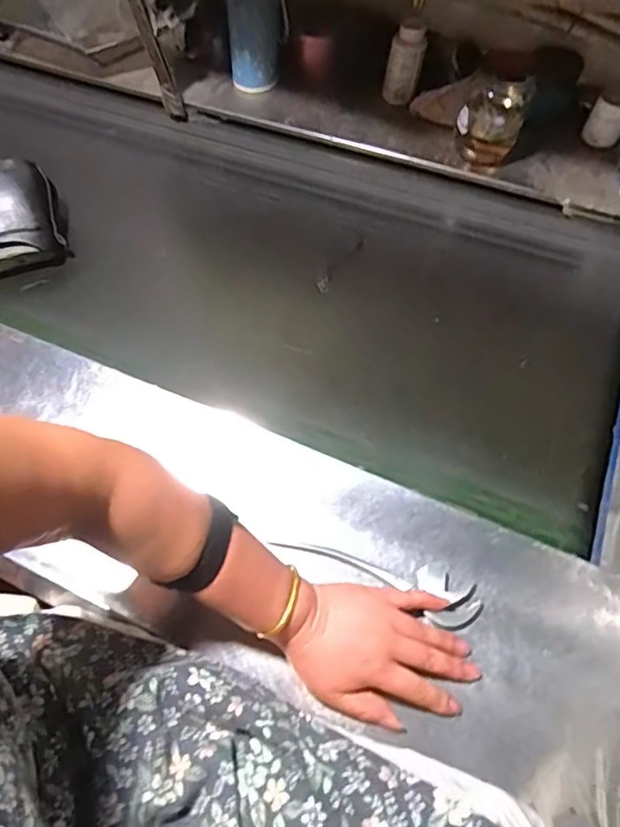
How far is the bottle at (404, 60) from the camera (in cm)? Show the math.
Endpoints: (414, 26), (394, 107)
Actual size ≈ 12.2 cm
Apparent size = sqrt((414 - 394)^2 + (107 - 26)^2) = 83 px
Focal length ≈ 570 px
Distance = focal length * actual size / apparent size = 570 * 12.2 / 83 = 83.8 cm
